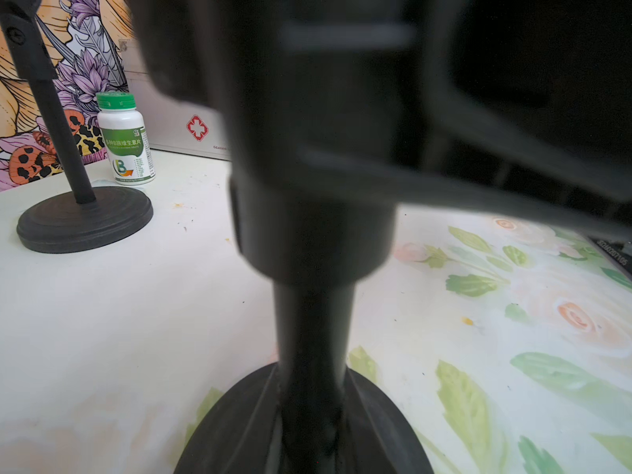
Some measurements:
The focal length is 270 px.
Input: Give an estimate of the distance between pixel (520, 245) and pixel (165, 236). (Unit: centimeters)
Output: 39.7 centimeters.
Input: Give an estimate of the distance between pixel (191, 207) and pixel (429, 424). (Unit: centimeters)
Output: 31.3 centimeters.
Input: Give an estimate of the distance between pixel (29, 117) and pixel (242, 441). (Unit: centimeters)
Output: 55.3 centimeters.
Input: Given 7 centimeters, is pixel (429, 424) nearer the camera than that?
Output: Nope.
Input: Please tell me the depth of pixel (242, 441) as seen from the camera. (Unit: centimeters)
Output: 6.4 centimeters.
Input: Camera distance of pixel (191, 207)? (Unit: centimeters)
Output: 33.1 centimeters.
